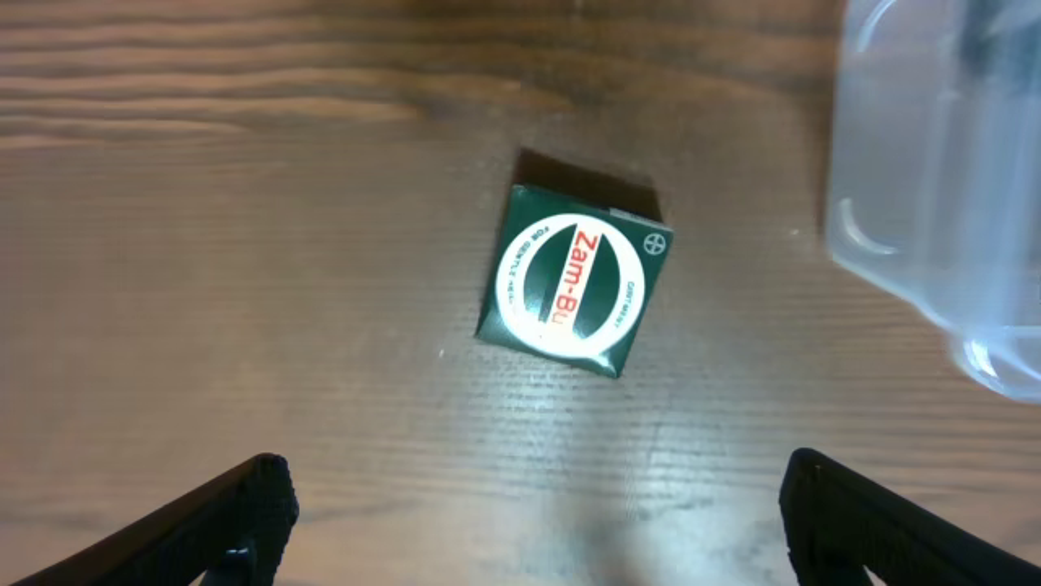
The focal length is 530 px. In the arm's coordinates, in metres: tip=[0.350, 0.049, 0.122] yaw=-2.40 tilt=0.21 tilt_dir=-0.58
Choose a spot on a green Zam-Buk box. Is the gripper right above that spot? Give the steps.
Green Zam-Buk box: at (583, 253)
Spot straight below the gripper: (538, 311)
Error right in the image ≈ 0.016 m
Error up in the image ≈ 0.023 m
Image right, in the arm's axes = (cos(yaw), sin(yaw)) = (cos(-2.40), sin(-2.40)) = (-0.737, -0.675)
Image up, in the arm's axes = (-sin(yaw), cos(yaw)) = (0.675, -0.737)
Move = error right * image right + error up * image up = 0.016 * (-0.737, -0.675) + 0.023 * (0.675, -0.737) = (0.004, -0.028) m
Goal = tip + move = (0.350, 0.049) + (0.004, -0.028) = (0.354, 0.021) m
Length of the move = sqrt(0.004^2 + (-0.028)^2) = 0.028 m
Lined up (within 0.02 m)? 0.028 >= 0.02, so no
